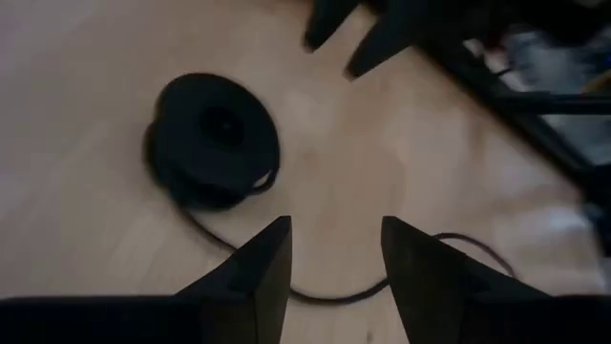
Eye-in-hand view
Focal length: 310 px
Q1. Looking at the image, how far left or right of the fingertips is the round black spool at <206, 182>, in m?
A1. left 0.061m

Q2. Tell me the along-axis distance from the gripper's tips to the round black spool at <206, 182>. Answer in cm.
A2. 4.7cm

